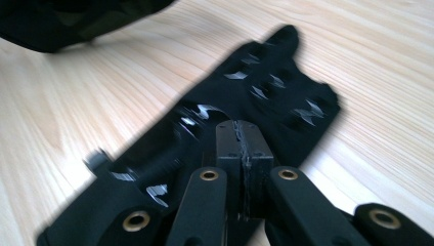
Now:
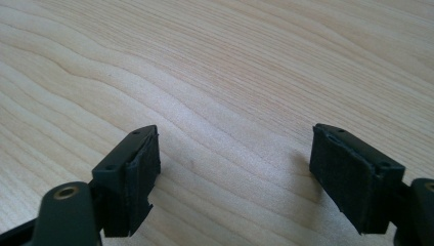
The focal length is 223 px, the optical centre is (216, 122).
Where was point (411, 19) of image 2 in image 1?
out of view
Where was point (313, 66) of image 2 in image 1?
out of view
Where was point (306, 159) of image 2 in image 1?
out of view
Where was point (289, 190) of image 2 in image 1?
out of view
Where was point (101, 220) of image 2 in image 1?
on the gripper
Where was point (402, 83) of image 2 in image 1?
out of view
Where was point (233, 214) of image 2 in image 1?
out of view
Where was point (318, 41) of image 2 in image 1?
out of view
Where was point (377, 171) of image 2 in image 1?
on the gripper
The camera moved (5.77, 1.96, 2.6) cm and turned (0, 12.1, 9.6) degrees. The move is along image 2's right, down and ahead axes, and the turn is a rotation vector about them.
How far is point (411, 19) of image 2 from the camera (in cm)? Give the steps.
In image 1: out of view, so can't triangulate
Depth by eye ≈ 16.0 cm
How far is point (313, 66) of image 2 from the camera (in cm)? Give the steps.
In image 1: out of view, so can't triangulate
Depth by eye ≈ 13.7 cm
